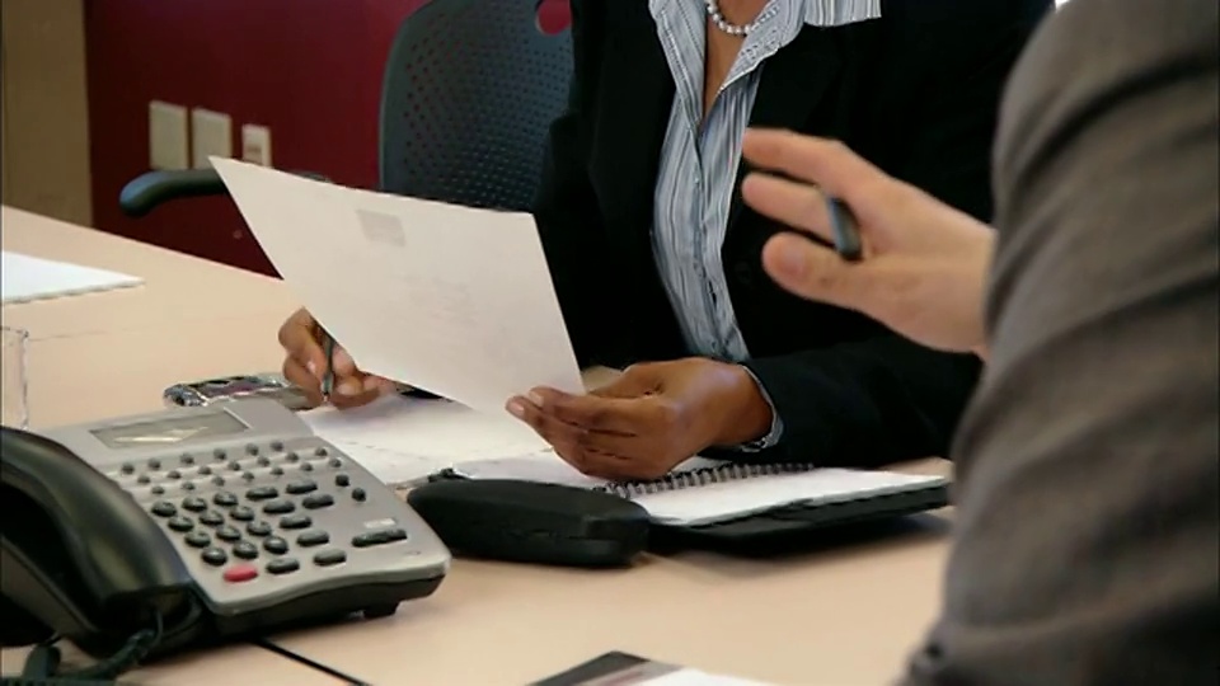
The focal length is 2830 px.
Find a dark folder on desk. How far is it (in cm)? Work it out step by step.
Position in the image: (738, 497)
Edges: (433, 478), (944, 504)
Size in pixels = sqrt((944 - 433)**2 + (504 - 478)**2) = 512 px
Physical size ~ 31.0 cm
Distance = focal length * physical size / size in pixels = 2830 * 31.0 / 512 = 171.3 cm
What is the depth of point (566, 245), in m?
2.215
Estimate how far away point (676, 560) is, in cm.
166.3
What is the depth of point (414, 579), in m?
1.559
